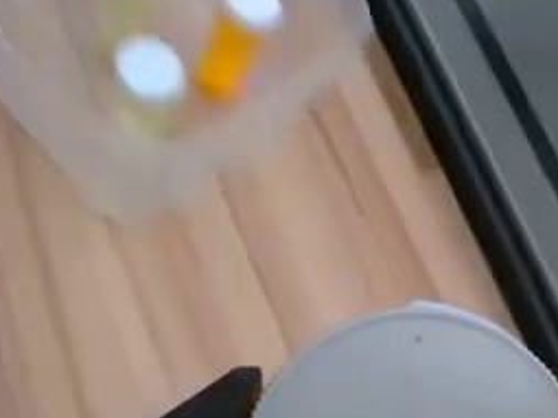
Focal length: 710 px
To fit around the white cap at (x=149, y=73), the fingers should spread 26mm.
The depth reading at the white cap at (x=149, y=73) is 282mm.
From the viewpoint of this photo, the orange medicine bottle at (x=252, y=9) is 315mm away.
